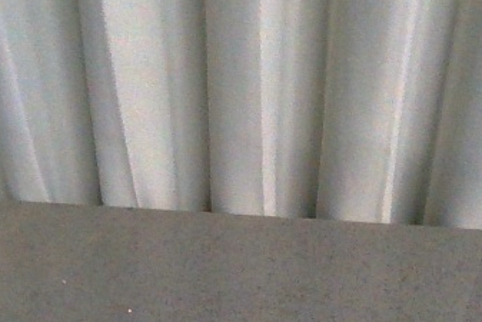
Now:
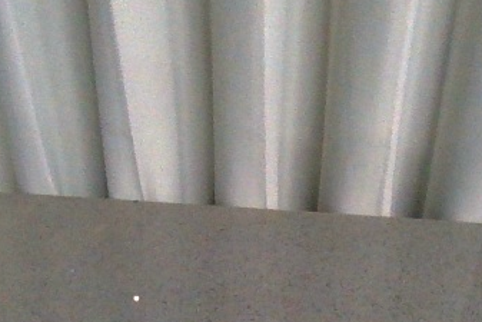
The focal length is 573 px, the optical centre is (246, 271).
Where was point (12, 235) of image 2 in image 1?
[3, 244]
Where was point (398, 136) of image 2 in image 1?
[398, 142]
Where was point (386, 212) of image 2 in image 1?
[386, 219]
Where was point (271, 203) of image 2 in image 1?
[268, 210]
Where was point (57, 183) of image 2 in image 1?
[50, 191]
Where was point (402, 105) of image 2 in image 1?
[402, 110]
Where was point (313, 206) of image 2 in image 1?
[312, 213]
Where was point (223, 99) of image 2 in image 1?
[219, 104]
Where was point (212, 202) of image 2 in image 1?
[208, 209]
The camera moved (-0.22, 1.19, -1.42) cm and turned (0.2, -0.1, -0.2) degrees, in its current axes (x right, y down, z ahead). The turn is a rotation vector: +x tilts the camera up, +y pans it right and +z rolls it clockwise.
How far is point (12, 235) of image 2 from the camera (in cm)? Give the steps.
Same point in image 1: (3, 244)
Lens distortion: small
Without the rotation = (3, 244) rotated by (-0.2, 0.1, 0.2) degrees = (4, 245)
Disparity in y = 245 - 235 = 10 px
Pixels from centre = 245 - 271 = -26 px
Depth = (focal length * move down - pixels from centre * move ahead) / disparity = (573 * 1.19 - (-26) * (-1.42)) / 10 = (681.87 - 36.92) / 10 = 644.95 / 10 = 64.5 cm
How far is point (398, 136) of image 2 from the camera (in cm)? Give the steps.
Same point in image 1: (398, 142)
Lens distortion: small
Without the rotation = (398, 142) rotated by (-0.2, 0.1, 0.2) degrees = (399, 145)
Disparity in y = 145 - 136 = 9 px, too small to triangulate
Estimated depth: about 64.3 cm
